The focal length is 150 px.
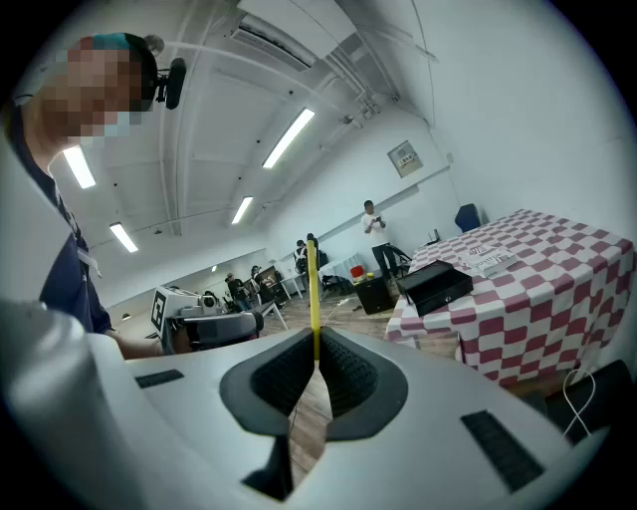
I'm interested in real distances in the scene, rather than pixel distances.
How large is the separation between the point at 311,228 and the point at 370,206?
1.946 meters

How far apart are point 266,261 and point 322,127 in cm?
489.1

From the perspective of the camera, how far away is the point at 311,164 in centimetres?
322.7

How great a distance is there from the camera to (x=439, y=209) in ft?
7.139

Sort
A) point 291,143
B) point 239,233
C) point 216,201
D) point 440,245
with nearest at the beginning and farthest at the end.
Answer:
point 440,245
point 291,143
point 216,201
point 239,233

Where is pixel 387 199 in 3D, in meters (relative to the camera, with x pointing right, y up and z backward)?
(1.372, 1.050, -2.716)

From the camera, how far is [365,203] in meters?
2.580

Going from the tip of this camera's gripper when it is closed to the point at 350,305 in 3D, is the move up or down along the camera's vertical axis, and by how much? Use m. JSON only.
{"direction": "down", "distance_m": 0.889}

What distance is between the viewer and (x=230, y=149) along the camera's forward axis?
6.968 feet

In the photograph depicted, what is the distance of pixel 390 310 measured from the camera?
1.840 metres

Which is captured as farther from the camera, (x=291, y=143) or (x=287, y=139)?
(x=291, y=143)

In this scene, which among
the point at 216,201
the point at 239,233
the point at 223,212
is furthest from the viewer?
the point at 239,233

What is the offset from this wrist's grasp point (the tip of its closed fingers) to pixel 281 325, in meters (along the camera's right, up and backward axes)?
(-0.829, -1.586, -3.050)

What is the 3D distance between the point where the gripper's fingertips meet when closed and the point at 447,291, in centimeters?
55.3

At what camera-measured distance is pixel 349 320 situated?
2.104m

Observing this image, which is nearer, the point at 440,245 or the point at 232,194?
the point at 440,245

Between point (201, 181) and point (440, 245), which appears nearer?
point (440, 245)

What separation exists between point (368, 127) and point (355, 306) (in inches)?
133.57

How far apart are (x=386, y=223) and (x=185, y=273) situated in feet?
17.463

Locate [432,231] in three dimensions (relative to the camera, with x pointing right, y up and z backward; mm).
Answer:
(2120, 396, -2377)

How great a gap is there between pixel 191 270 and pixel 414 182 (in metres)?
5.786

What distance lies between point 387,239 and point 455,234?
131.6 cm

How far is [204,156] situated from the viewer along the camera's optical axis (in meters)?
1.940

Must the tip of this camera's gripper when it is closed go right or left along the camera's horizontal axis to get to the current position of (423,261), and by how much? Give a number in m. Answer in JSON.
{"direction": "right", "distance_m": 0.724}

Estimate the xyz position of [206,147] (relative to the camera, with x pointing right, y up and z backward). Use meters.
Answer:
(-1.829, 1.723, -1.819)

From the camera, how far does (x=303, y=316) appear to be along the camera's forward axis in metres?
3.102

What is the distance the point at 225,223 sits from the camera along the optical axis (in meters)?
4.469
